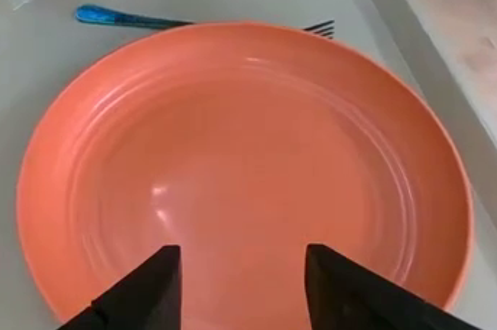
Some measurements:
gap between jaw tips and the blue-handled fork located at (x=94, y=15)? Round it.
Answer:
0.32 m
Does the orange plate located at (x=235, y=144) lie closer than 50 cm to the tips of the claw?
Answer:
yes
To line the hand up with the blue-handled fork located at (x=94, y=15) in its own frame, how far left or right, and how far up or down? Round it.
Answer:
0.10 m to the left, then 0.05 m up
